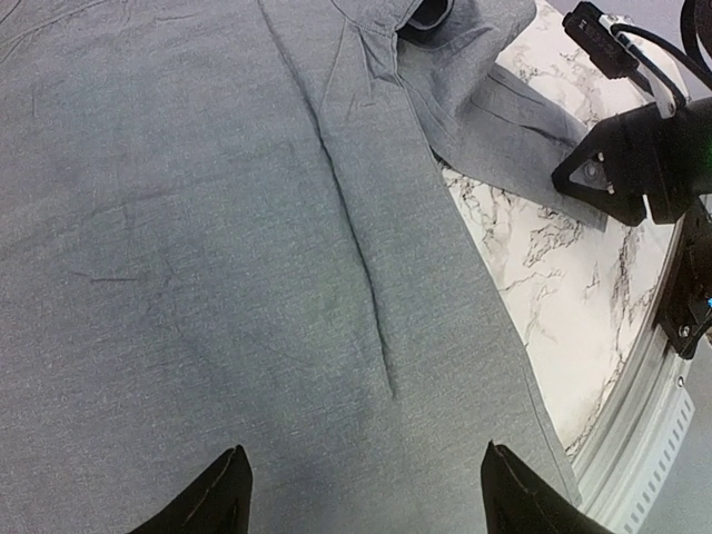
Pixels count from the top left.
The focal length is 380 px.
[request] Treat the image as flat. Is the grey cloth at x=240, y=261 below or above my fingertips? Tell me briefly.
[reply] The grey cloth at x=240, y=261 appears above the fingertips in the image.
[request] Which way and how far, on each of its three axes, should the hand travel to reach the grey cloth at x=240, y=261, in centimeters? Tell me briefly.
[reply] Shift 6.5 centimetres to the left, 1.4 centimetres up and 11.2 centimetres forward.
